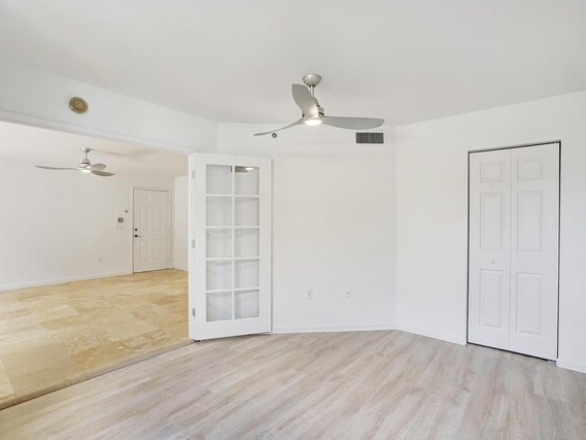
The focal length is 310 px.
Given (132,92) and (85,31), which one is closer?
(85,31)

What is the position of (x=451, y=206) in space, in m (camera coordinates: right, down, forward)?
(1.75, -0.15, 3.40)

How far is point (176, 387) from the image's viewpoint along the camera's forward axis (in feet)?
8.03

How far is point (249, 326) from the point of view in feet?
11.5

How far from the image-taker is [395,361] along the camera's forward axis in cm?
293

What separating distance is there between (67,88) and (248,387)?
9.28 ft

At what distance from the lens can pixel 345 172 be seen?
371 cm

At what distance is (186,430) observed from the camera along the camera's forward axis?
1963mm

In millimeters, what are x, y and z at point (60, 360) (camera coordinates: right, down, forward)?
(-2195, 1321, 2875)

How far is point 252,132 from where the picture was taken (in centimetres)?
363

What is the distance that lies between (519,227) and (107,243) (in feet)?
24.7

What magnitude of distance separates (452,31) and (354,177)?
6.43 ft

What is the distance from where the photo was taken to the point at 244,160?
3.48 meters

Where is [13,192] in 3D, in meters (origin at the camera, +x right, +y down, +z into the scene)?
(-5.21, -0.52, 5.69)

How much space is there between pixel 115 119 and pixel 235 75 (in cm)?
120

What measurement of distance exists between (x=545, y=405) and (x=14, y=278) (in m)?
7.85

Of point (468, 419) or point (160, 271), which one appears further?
point (160, 271)

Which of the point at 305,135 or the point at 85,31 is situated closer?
the point at 85,31

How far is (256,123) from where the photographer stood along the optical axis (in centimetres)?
361

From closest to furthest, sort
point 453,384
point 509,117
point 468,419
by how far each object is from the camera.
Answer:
point 468,419, point 453,384, point 509,117

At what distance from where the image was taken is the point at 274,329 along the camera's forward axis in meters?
3.63

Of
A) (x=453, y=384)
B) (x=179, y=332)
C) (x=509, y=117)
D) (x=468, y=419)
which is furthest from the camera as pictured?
(x=179, y=332)

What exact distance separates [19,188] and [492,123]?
7.67m
